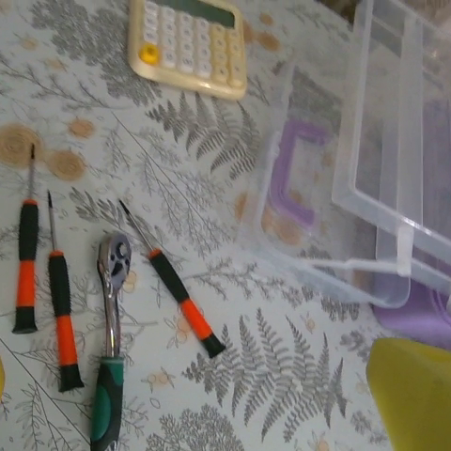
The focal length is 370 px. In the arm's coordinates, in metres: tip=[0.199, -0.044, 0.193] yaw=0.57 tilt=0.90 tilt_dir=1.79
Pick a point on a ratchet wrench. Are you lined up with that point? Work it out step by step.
Ratchet wrench: pixel (111, 329)
Where the gripper would land if lowered straight down: (80, 366)
Gap right in the picture ~ 0.018 m
Gap up in the picture ~ 0.025 m
Picture right, in the arm's axes = (cos(yaw), sin(yaw)) = (cos(0.57), sin(0.57)) = (0.842, 0.540)
Picture up, in the arm's axes = (-sin(yaw), cos(yaw)) = (-0.540, 0.842)
Move = gap right * picture right + gap up * picture up = 0.018 * (0.842, 0.540) + 0.025 * (-0.540, 0.842) = (0.002, 0.031) m
Target = tip + move = (0.199, -0.044) + (0.002, 0.031) = (0.201, -0.013) m
Distance to move = sqrt(0.002**2 + 0.031**2) = 0.031 m
Lined up (within 0.02 m)? 0.031 >= 0.02, so no
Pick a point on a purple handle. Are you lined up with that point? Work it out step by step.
Purple handle: pixel (282, 172)
Where the gripper would land if lowered straight down: (80, 366)
Gap right in the picture ~ 0.188 m
Gap up in the picture ~ 0.187 m
Picture right, in the arm's axes = (cos(yaw), sin(yaw)) = (cos(0.57), sin(0.57)) = (0.842, 0.540)
Picture up, in the arm's axes = (-sin(yaw), cos(yaw)) = (-0.540, 0.842)
Move = gap right * picture right + gap up * picture up = 0.188 * (0.842, 0.540) + 0.187 * (-0.540, 0.842) = (0.057, 0.259) m
Target = tip + move = (0.199, -0.044) + (0.057, 0.259) = (0.256, 0.215) m
Distance to move = sqrt(0.057**2 + 0.259**2) = 0.265 m
Lined up (within 0.02 m)? 0.265 >= 0.02, so no
